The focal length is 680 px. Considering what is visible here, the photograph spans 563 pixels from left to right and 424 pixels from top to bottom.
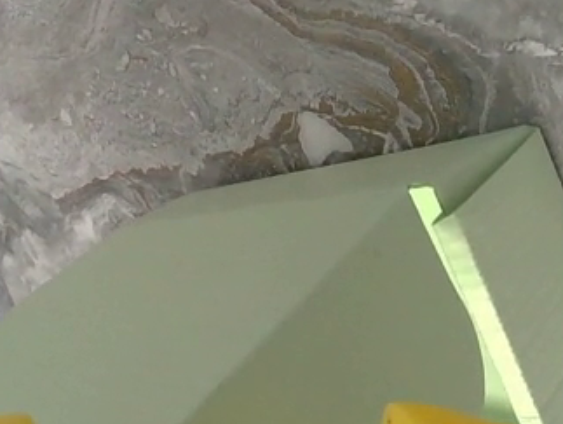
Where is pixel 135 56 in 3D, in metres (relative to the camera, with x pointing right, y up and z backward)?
(-0.059, 0.063, -0.268)

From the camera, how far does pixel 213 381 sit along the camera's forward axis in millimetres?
116

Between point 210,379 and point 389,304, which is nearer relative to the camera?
point 210,379

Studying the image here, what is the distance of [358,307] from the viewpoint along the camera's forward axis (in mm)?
134

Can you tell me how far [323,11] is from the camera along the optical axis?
0.620 feet

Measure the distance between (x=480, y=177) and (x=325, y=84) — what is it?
0.227ft

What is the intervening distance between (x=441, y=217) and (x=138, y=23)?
0.527ft

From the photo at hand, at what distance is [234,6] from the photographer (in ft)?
0.70

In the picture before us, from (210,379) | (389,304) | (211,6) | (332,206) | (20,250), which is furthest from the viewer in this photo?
(20,250)

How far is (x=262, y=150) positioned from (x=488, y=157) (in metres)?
0.10

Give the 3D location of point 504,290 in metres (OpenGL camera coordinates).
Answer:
(0.045, -0.016, -0.147)

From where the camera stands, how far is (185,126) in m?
0.27

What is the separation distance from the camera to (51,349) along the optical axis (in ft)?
0.56

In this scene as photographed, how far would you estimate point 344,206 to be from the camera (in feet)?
0.52

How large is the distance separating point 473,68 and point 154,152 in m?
0.17

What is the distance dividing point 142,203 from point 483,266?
0.708 feet

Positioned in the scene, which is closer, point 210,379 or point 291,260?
point 210,379

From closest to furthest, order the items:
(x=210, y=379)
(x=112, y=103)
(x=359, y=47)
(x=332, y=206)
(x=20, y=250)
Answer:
1. (x=210, y=379)
2. (x=332, y=206)
3. (x=359, y=47)
4. (x=112, y=103)
5. (x=20, y=250)

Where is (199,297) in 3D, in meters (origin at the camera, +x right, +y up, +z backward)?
(-0.019, -0.020, -0.157)

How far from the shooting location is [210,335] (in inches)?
5.31

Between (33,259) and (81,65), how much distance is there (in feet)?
0.82

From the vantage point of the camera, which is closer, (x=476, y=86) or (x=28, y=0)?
(x=476, y=86)

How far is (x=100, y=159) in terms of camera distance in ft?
1.11
